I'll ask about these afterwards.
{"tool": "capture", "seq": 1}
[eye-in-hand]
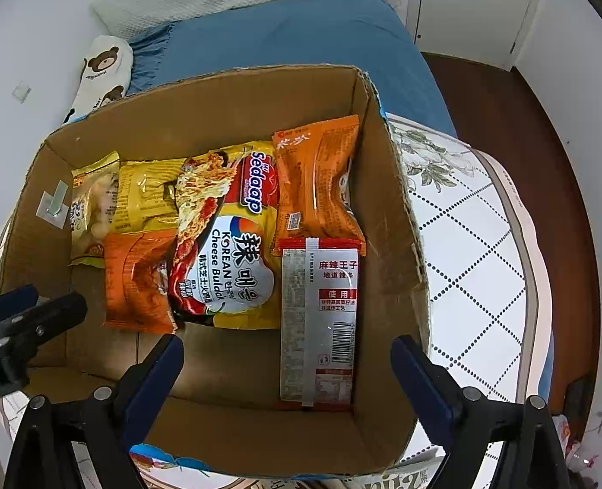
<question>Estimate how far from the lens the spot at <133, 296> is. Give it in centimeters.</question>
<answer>roughly 18.0 cm</answer>
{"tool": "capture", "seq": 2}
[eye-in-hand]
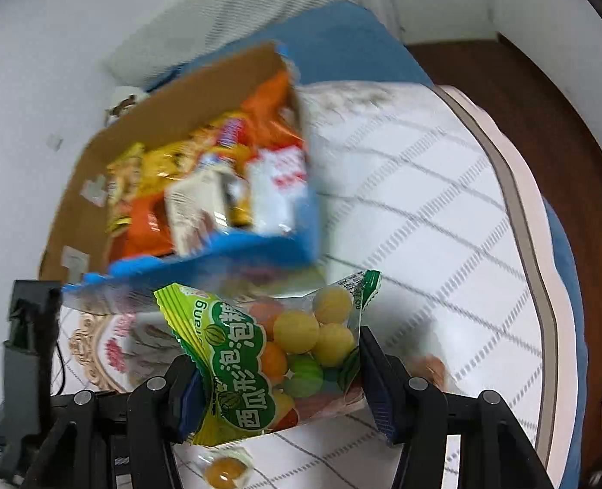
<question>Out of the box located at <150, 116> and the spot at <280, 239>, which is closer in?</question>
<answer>the spot at <280, 239></answer>
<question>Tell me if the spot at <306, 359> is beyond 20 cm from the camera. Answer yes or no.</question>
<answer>no</answer>
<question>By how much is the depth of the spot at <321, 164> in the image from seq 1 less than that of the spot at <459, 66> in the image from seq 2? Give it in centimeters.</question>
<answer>91.5 cm</answer>
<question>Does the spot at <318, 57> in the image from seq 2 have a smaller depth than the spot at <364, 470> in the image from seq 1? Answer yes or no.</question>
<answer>no</answer>
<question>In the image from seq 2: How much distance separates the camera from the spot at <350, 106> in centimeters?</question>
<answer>roughly 29.6 cm</answer>
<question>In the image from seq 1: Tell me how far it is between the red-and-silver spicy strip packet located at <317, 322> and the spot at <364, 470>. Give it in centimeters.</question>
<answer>roughly 11.2 cm</answer>
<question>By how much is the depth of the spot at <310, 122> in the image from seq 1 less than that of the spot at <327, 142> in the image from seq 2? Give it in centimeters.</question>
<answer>6.3 cm</answer>
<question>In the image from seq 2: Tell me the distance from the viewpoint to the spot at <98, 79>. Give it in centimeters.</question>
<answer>roughly 102.9 cm</answer>
